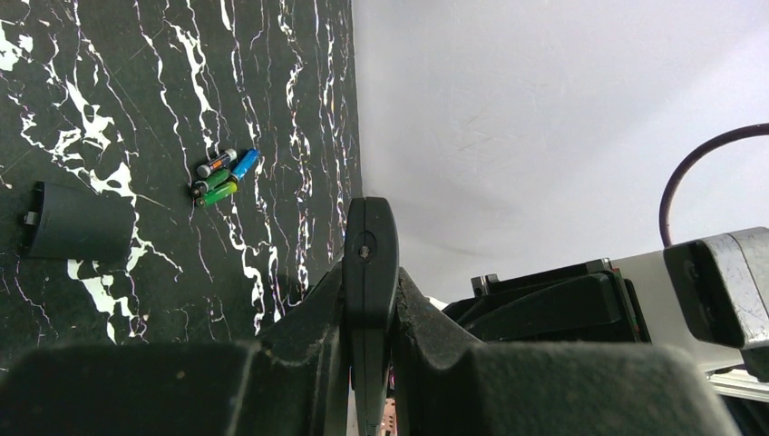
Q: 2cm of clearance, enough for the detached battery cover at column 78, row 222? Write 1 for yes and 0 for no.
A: 0
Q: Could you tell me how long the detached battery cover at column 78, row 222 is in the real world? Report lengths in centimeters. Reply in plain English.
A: close to 5.7cm
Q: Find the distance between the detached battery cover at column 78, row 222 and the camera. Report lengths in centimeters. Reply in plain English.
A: Estimated at 21.3cm.
